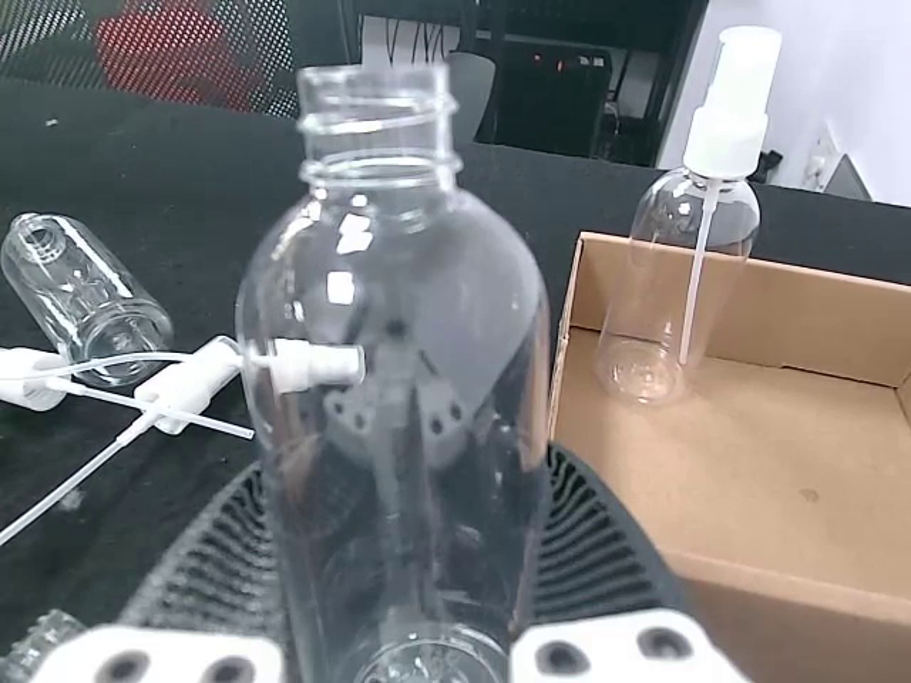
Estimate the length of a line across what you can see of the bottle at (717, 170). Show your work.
Actual span ≈ 15.5 cm
Edges: (627, 397), (773, 31)
Apparent span = √((773 − 627)² + (397 − 31)²) = 394 px
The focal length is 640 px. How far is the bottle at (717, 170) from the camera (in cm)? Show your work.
Depth = focal length × actual span ÷ apparent span = 640 × 15.5 ÷ 394 = 25.2 cm
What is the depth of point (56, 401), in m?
0.260
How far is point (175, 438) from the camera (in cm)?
25.2
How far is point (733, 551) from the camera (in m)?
0.247
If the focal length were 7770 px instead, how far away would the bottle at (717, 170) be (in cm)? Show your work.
Depth = focal length × actual span ÷ apparent span = 7770 × 15.5 ÷ 394 = 305.7 cm
